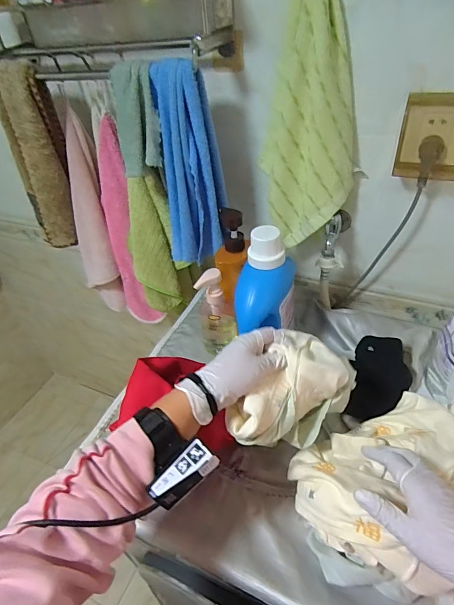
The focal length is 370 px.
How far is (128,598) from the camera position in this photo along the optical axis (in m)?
1.198

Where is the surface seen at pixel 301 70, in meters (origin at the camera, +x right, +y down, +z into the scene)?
(0.114, -0.355, 0.581)

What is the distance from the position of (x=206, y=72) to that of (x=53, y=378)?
167.4cm

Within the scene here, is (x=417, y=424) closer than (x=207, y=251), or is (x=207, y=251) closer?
(x=417, y=424)

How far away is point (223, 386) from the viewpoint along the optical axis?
1.330ft

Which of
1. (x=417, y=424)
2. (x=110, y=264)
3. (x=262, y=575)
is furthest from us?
(x=110, y=264)

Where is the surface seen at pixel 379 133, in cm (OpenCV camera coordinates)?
(25.7, -28.4, 63.7)

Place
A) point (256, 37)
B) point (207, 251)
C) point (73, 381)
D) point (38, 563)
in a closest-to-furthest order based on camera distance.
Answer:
point (38, 563) → point (256, 37) → point (207, 251) → point (73, 381)

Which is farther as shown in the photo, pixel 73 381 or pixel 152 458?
pixel 73 381

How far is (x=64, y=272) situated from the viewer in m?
1.311

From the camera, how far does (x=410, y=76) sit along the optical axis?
57.4 centimetres

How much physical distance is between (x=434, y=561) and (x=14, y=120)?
3.124 feet

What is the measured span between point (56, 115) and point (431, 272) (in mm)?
830

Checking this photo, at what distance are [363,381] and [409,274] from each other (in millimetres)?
269

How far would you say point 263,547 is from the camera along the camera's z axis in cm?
47.9

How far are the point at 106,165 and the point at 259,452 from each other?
65.3cm

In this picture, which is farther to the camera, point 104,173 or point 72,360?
point 72,360

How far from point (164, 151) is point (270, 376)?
42.8cm

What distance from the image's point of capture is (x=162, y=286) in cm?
86.3

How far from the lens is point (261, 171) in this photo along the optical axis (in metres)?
0.747

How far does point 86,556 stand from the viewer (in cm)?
31.7

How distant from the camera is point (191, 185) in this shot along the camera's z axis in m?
0.662

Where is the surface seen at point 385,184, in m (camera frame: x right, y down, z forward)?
(0.281, -0.209, 0.669)
